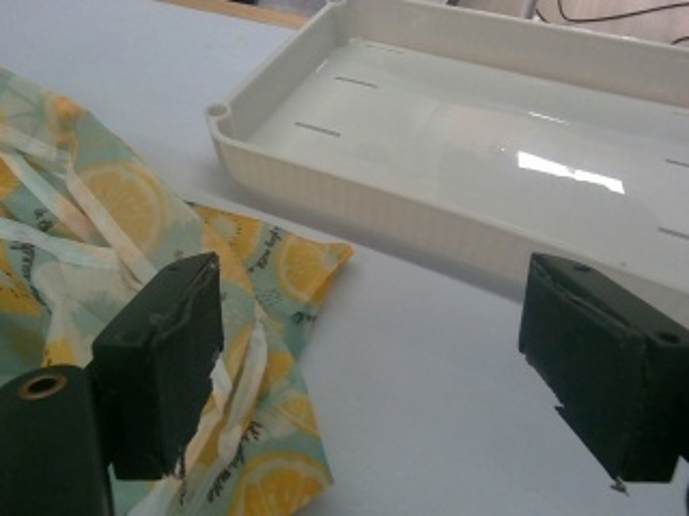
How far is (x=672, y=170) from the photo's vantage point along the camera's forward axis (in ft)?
0.962

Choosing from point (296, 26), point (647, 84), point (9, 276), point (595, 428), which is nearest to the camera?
point (595, 428)

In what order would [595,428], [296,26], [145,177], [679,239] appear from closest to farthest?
[595,428] → [145,177] → [679,239] → [296,26]

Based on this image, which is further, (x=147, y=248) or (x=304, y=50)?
(x=304, y=50)

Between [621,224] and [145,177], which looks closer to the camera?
[145,177]

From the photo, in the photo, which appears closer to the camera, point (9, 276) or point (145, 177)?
point (9, 276)

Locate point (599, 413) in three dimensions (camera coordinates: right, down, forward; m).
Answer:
(0.041, 0.025, 0.076)

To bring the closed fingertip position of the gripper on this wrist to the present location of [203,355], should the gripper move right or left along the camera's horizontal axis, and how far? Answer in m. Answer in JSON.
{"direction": "left", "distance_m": 0.033}

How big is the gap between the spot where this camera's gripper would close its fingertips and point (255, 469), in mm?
83

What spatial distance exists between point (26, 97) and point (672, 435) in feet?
0.833

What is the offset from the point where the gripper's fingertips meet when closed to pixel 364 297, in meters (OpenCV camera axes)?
(0.004, 0.014, 0.129)

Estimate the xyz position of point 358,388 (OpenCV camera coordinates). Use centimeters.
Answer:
(0.6, 5.9, 21.3)

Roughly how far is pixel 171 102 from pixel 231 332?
0.839ft

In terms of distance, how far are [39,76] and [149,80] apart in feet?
0.319

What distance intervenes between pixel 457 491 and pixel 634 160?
23.6cm

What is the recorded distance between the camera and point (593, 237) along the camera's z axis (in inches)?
10.36

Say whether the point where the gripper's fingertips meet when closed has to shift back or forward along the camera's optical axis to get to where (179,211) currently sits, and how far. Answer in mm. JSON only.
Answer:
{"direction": "forward", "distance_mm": 75}

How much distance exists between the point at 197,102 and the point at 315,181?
160 mm

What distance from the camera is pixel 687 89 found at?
1.048 feet

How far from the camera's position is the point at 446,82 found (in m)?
0.357

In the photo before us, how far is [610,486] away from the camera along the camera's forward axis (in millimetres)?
188

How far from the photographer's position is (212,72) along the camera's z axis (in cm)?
38.0

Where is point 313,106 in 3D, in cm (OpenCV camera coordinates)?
(-2.3, -11.1, 34.1)

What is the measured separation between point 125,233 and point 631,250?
254 millimetres

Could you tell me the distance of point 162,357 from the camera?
0.070m

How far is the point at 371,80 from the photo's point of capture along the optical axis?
0.360 m

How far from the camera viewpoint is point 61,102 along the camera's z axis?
0.204 metres
